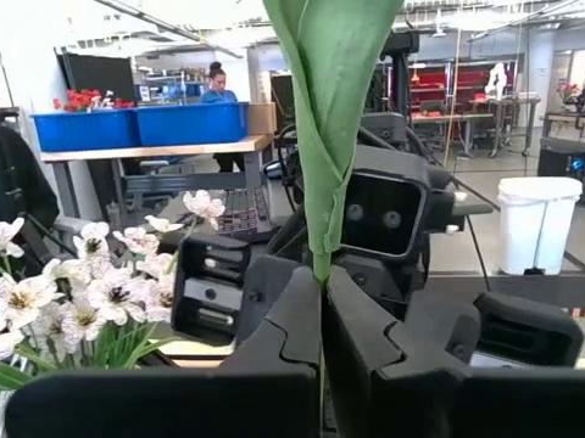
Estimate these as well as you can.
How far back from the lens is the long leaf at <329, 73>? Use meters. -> 0.092 m
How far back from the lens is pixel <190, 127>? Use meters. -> 1.935 m
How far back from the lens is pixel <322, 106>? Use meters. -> 0.094 m
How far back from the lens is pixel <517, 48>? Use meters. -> 4.447 m
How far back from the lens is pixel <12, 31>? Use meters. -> 3.134 m
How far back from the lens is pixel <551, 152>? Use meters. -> 4.112 m
